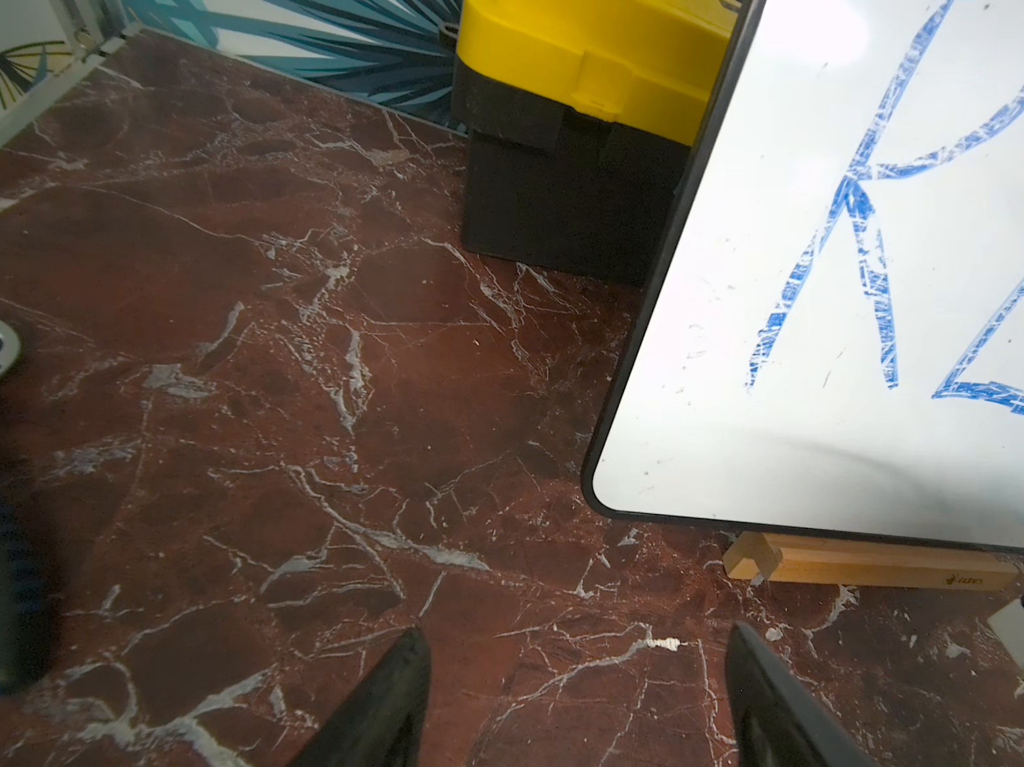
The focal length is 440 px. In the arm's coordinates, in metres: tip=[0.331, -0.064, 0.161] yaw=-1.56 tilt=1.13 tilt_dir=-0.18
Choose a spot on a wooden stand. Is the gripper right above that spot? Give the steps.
Wooden stand: pixel (807, 560)
Where the gripper would land: (461, 690)
Offset right in the picture ~ 0.165 m
Offset up in the picture ~ 0.054 m
Picture right, in the arm's axes = (cos(yaw), sin(yaw)) = (cos(-1.56), sin(-1.56)) = (0.011, -1.000)
Picture up, in the arm's axes = (-sin(yaw), cos(yaw)) = (1.000, 0.011)
Move = offset right * picture right + offset up * picture up = 0.165 * (0.011, -1.000) + 0.054 * (1.000, 0.011) = (0.056, -0.164) m
Target = tip + move = (0.331, -0.064) + (0.056, -0.164) = (0.387, -0.228) m
Distance to move = sqrt(0.056**2 + (-0.164)**2) = 0.173 m
Lined up (within 0.02 m)? 0.173 >= 0.02, so no
